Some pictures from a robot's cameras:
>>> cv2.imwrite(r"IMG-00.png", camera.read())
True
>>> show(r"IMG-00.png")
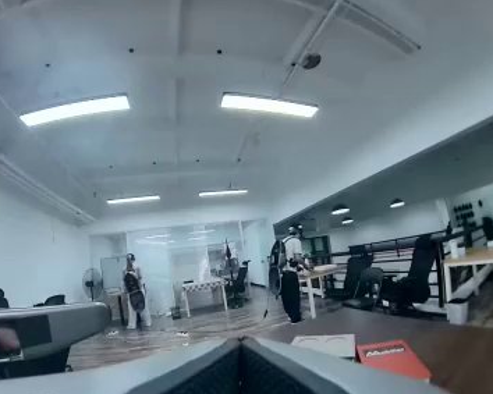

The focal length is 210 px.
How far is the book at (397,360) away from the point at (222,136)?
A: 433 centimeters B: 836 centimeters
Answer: A
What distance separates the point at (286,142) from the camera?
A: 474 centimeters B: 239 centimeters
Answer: A
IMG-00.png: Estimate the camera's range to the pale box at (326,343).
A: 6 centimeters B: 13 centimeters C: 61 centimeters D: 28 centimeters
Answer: C
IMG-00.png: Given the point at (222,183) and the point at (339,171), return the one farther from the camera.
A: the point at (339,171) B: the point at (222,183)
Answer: B
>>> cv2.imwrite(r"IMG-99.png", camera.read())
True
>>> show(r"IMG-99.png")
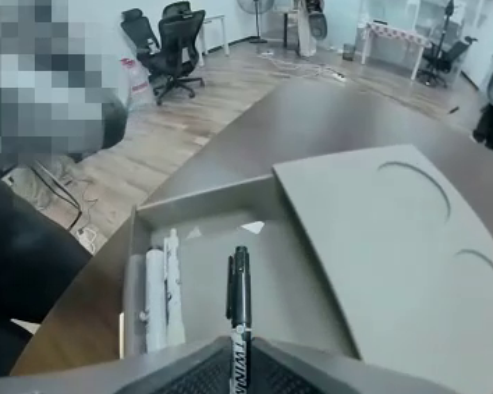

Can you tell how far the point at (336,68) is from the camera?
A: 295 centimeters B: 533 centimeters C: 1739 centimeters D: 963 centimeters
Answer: A
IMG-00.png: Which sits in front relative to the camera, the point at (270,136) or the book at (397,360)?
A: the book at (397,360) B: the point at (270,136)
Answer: A
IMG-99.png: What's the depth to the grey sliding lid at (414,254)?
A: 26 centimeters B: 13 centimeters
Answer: B
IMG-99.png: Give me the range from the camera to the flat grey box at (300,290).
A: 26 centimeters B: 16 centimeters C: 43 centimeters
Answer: B
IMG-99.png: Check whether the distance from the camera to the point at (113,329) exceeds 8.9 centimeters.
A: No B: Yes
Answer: B
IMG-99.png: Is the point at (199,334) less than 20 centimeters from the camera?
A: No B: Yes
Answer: B
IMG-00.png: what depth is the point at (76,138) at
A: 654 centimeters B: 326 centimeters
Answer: B
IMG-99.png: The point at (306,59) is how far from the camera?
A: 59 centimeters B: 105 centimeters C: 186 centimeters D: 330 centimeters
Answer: D
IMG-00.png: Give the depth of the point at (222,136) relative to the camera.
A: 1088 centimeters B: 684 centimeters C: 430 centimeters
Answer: C
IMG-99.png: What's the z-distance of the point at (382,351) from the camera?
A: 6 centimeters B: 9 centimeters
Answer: B
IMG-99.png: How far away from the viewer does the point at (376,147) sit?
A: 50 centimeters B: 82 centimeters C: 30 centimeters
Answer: C
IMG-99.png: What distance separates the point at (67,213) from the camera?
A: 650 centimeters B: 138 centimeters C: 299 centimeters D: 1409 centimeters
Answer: B
